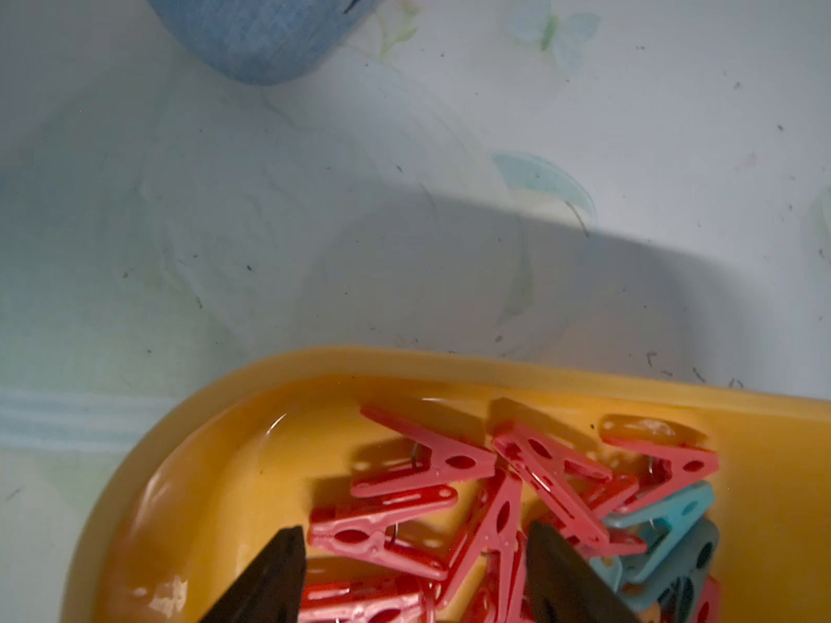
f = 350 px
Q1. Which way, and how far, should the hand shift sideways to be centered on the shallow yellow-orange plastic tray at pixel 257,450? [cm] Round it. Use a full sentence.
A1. Centering the tool tip on the shallow yellow-orange plastic tray at pixel 257,450 calls for a sideways translation of 6 centimetres left.

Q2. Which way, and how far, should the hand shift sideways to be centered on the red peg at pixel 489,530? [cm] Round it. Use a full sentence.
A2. Centering the tool tip on the red peg at pixel 489,530 calls for a sideways translation of 3 centimetres right.

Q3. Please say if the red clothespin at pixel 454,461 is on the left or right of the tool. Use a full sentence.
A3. To line up with the red clothespin at pixel 454,461, the gripper must shift right.

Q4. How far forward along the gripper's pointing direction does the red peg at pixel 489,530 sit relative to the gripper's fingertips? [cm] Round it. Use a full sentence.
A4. Only counting the approach direction, the red peg at pixel 489,530 is forward of the fingertip plane by 3 centimetres.

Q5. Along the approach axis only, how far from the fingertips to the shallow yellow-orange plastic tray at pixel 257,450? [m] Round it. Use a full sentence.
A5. Ignoring sideways offset, the shallow yellow-orange plastic tray at pixel 257,450 is ahead of the fingertips along the gripper's pointing direction by 0.03 metres.

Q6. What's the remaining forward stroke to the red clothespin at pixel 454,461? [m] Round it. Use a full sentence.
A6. Ignoring sideways offset, the red clothespin at pixel 454,461 is ahead of the fingertips along the gripper's pointing direction by 0.04 metres.

